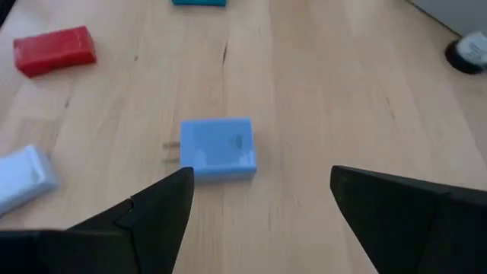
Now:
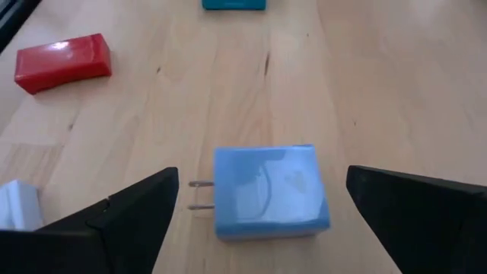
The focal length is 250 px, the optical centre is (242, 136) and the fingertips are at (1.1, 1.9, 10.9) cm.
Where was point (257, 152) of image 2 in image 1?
[212, 123]
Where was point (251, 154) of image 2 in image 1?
[207, 125]
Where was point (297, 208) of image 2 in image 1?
[236, 159]
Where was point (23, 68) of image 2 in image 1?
[22, 57]
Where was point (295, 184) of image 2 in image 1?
[236, 144]
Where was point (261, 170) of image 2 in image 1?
[214, 136]
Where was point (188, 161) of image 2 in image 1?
[162, 129]
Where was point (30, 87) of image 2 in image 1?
[28, 73]
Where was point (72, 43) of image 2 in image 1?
[61, 34]
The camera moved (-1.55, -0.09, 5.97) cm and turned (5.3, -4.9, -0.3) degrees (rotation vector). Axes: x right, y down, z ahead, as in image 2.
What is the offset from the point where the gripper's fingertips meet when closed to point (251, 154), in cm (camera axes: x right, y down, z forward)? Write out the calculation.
Match in image 1: (207, 125)
Lens distortion: small
Without the rotation = (207, 125) rotated by (-5.3, 4.9, 0.3) degrees = (229, 148)
Shift in x = 229 − 251 = -22 px
Pixels from centre = 229 − 242 = -13 px
Depth = (focal length × move right − pixels from centre × move ahead) ÷ shift = (250 × (-1.55) − (-13) × 5.97) ÷ (-22) = (-387.5 − (-77.61)) ÷ (-22) = -309.89 ÷ (-22) = 14.1 cm
Right of the camera = (x − centre x) × depth ÷ focal length = (251 − 242) × 14.1 ÷ 250 = 0.5 cm
Down from the camera = (y − centre y) × depth ÷ focal length = (154 − 136) × 14.1 ÷ 250 = 1.0 cm
From the fingertips = (right, down, depth) − fingertips = (0.5, 1.0, 14.1) − (1.1, 1.9, 10.9) = (-0.6, -0.9, 3.2) cm
If I closed now, would that point be between the fingertips? no
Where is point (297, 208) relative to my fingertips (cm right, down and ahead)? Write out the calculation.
Match in image 1: (236, 159)
Lens distortion: small
Without the rotation = (236, 159) rotated by (-5.3, 4.9, 0.3) degrees = (257, 183)
Shift in x = 257 − 297 = -40 px
Pixels from centre = 257 − 242 = 15 px
Depth = (focal length × move right − pixels from centre × move ahead) ÷ shift = (250 × (-1.55) − 15 × 5.97) ÷ (-40) = (-387.5 − 89.55) ÷ (-40) = -477.05 ÷ (-40) = 11.9 cm
Right of the camera = (x − centre x) × depth ÷ focal length = (297 − 242) × 11.9 ÷ 250 = 2.6 cm
Down from the camera = (y − centre y) × depth ÷ focal length = (208 − 136) × 11.9 ÷ 250 = 3.4 cm
From the fingertips = (right, down, depth) − fingertips = (2.6, 3.4, 11.9) − (1.1, 1.9, 10.9) = (1.5, 1.5, 1.0) cm
If I closed now, would that point be between the fingertips? no
